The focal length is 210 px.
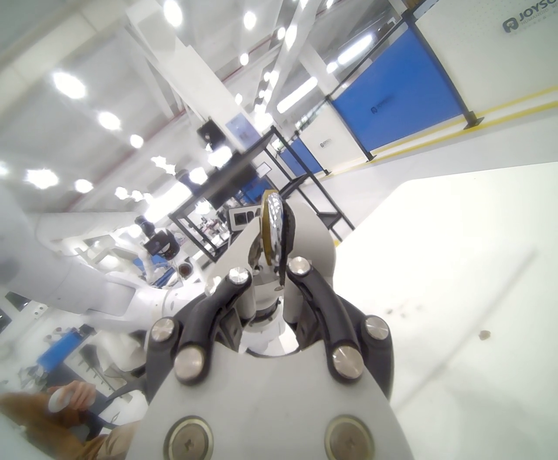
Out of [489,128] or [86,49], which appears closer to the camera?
[489,128]

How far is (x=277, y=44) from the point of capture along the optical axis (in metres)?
4.954

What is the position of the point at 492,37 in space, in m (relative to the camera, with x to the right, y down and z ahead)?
(1.528, -1.308, 1.309)

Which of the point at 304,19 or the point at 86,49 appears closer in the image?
the point at 86,49

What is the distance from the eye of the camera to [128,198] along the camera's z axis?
18.973ft

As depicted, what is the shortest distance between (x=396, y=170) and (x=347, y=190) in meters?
0.829

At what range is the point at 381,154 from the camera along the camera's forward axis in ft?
10.189

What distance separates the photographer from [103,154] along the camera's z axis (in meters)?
4.549

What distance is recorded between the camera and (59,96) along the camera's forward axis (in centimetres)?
288.7

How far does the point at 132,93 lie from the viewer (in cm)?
382.5

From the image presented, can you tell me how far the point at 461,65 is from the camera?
1601mm

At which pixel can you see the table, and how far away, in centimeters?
[457,261], 33.2 centimeters

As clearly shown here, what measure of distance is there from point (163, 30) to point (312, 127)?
267.8 cm

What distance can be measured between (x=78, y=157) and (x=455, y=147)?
625.7cm

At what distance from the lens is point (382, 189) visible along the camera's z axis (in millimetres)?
2282

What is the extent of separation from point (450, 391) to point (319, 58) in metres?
6.274

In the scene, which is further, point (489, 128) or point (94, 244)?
point (94, 244)

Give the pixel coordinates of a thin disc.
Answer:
[273, 221]

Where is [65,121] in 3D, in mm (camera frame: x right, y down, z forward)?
(-3690, -1697, 3323)
